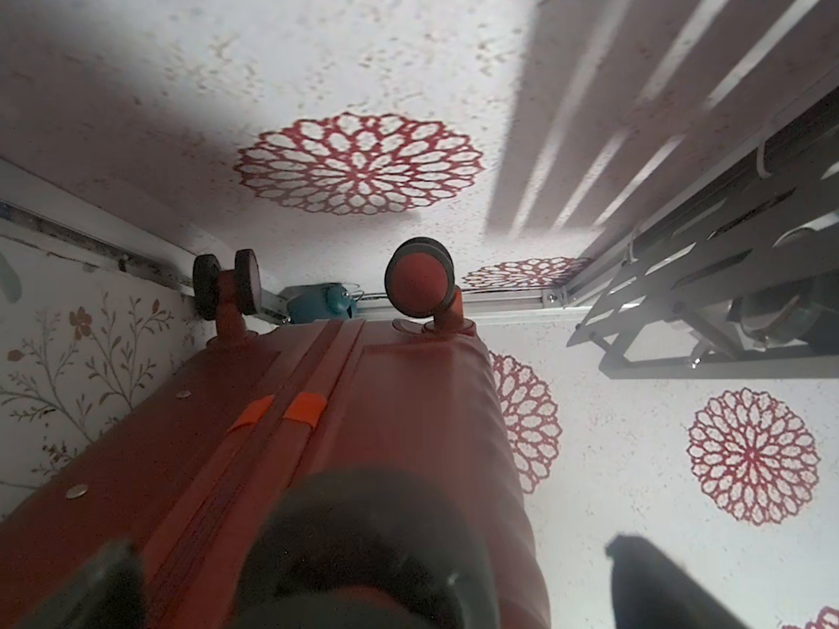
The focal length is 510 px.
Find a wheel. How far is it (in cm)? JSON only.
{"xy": [204, 266], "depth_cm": 41.5}
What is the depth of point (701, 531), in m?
0.686
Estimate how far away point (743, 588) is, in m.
0.669
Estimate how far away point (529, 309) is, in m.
0.733
